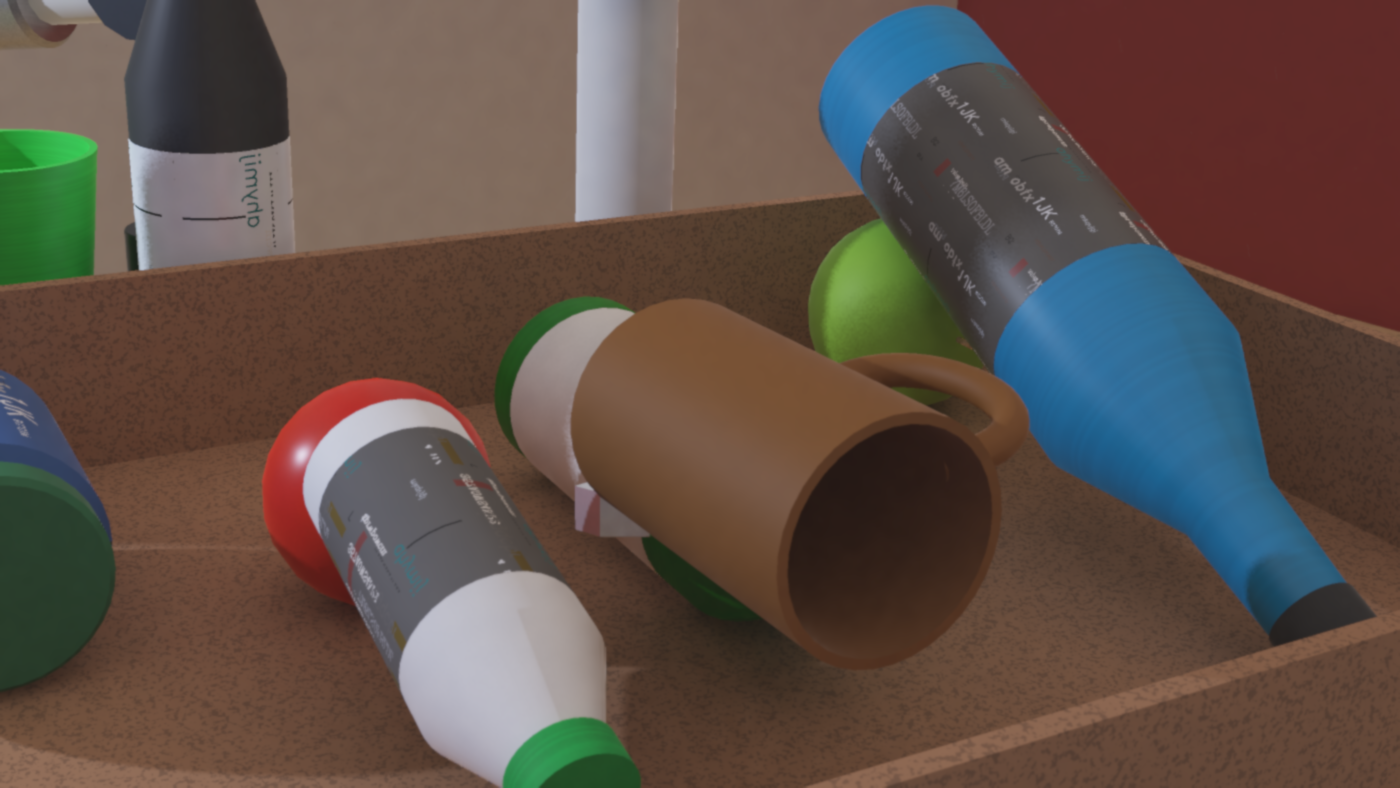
Find the distance between the mug near x=756, y=445 and the bottle near x=1074, y=303. (in cm) Return JSON. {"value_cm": 20}
Could you estimate how far the mug near x=756, y=445 is from the camera? (in cm) Return JSON. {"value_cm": 42}
depth check: the bottle near x=1074, y=303 vs point x=309, y=14, which is farther
Return JSON. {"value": "point x=309, y=14"}
From the camera, how far is point x=1336, y=19? (in cm) Return JSON. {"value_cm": 369}
